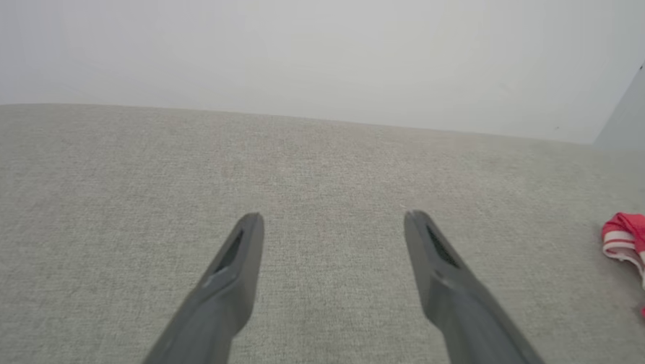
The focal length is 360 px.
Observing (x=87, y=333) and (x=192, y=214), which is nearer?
(x=87, y=333)

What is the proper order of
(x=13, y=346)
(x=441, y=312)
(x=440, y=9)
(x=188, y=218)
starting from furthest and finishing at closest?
1. (x=440, y=9)
2. (x=188, y=218)
3. (x=13, y=346)
4. (x=441, y=312)

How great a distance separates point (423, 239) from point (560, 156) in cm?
39.9

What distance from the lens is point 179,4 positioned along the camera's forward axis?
1.519 ft

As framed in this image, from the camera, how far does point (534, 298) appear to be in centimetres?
21.9

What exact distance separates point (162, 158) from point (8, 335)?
6.34 inches

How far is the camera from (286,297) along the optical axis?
0.663 feet

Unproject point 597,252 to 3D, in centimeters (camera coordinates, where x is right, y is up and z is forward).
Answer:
(20.9, -5.3, 25.8)

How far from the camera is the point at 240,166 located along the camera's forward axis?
30.2 centimetres

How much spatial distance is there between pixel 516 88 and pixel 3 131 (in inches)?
27.88

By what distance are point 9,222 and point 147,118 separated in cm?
16.6

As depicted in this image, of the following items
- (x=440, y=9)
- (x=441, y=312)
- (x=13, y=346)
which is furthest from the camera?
(x=440, y=9)

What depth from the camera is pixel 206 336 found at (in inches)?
2.68

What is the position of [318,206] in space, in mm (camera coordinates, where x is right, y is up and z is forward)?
(-3, -18, 265)

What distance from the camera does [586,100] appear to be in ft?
2.117

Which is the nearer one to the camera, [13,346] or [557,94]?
[13,346]

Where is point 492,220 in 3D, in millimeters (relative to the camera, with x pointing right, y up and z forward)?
(134, -30, 274)

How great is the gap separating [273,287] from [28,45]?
1.687 feet

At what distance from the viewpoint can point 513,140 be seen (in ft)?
1.376

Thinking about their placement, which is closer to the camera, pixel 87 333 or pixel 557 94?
pixel 87 333

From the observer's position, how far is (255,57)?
51.7 centimetres

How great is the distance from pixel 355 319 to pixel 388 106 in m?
0.458

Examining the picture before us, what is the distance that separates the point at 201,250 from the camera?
0.223 meters
